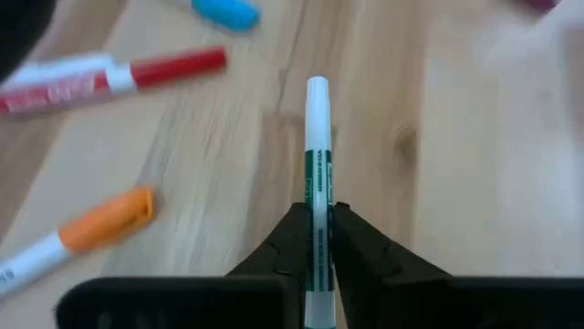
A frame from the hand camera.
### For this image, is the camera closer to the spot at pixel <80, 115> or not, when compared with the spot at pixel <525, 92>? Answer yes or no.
Yes.

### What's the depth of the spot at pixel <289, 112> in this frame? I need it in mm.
153 millimeters.

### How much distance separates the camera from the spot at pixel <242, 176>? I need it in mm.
140 millimeters.

